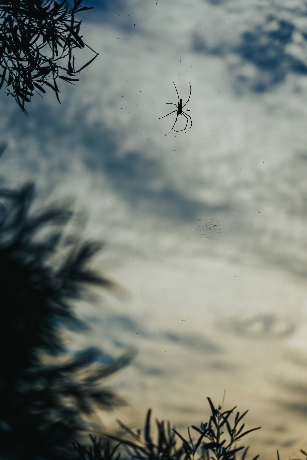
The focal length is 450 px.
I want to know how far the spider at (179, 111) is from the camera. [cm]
Approximately 82.1 centimeters
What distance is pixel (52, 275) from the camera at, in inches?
Approximately 31.1 inches
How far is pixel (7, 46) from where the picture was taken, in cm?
Approximately 70.8 centimeters
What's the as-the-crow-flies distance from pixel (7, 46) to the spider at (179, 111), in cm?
Approximately 31.1 centimeters
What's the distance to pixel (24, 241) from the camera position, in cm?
Approximately 80.0 centimeters
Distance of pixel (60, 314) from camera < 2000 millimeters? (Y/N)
Y
